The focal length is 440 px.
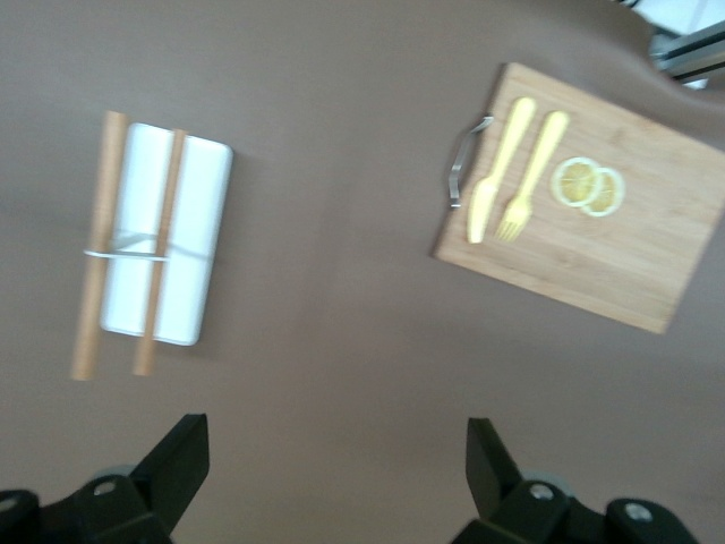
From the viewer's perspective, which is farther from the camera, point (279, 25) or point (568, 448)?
point (568, 448)

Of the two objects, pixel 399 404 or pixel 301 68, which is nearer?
pixel 301 68

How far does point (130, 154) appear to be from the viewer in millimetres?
479

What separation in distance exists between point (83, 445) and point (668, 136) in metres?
0.82

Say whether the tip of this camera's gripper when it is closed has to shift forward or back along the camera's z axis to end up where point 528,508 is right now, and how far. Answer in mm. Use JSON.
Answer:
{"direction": "back", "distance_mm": 65}

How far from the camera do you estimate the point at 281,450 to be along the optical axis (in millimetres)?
573

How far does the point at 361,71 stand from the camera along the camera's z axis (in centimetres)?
49.3

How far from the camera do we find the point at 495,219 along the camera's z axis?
525 mm

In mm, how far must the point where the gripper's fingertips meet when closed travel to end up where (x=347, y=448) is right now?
449

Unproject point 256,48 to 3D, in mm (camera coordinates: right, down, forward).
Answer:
(-120, -250, 477)

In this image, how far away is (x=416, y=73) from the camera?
49.9 centimetres

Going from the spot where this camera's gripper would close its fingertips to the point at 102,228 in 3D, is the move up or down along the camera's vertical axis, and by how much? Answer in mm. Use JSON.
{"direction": "up", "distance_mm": 104}

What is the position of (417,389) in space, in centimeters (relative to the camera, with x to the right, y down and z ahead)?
(6.7, 14.7, 57.6)

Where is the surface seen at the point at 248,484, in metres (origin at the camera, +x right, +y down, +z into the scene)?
(-0.155, 0.274, 0.577)

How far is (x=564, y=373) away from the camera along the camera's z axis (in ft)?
1.95

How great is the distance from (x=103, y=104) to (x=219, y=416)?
0.39 meters

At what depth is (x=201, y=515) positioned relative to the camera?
579 mm

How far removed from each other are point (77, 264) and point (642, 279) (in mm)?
695

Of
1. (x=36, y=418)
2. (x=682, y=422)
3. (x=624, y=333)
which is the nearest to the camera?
(x=36, y=418)

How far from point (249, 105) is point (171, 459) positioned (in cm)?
44.3

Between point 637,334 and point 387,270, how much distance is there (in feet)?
1.18

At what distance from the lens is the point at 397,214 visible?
529mm

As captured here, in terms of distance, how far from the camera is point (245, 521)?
58.7cm

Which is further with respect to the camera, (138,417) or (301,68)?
(138,417)

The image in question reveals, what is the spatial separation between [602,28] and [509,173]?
0.20 metres

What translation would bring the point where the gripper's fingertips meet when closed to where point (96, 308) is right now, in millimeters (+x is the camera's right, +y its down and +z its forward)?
(-229, -34, 223)

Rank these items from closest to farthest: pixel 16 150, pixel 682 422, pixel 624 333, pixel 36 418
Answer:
1. pixel 16 150
2. pixel 36 418
3. pixel 624 333
4. pixel 682 422
